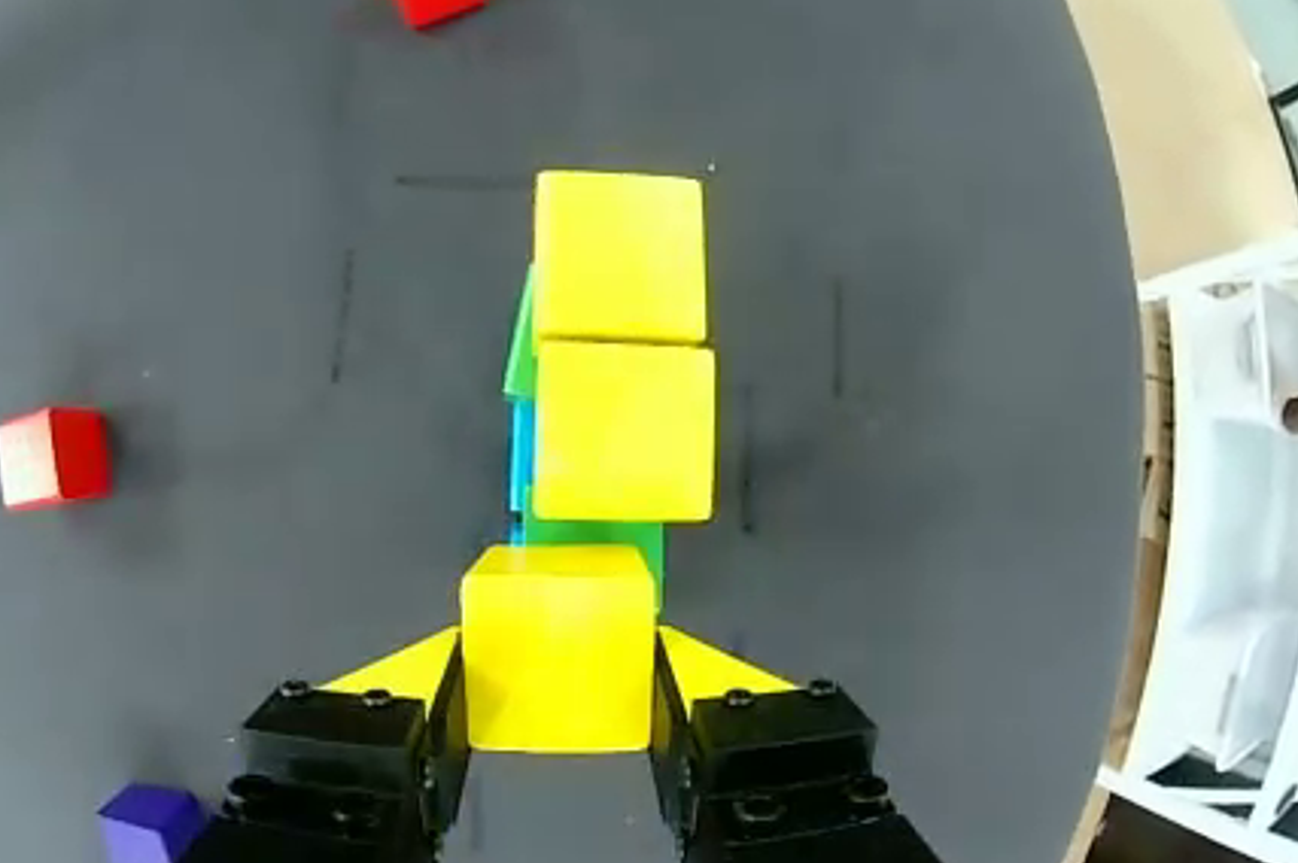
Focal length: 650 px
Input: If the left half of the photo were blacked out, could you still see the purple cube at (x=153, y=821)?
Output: no
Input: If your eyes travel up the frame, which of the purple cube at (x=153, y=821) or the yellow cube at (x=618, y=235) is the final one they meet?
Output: the yellow cube
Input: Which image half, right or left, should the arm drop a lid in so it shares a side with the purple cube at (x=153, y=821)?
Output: left
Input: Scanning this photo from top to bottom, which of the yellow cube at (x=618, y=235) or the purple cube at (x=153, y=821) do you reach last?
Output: the purple cube
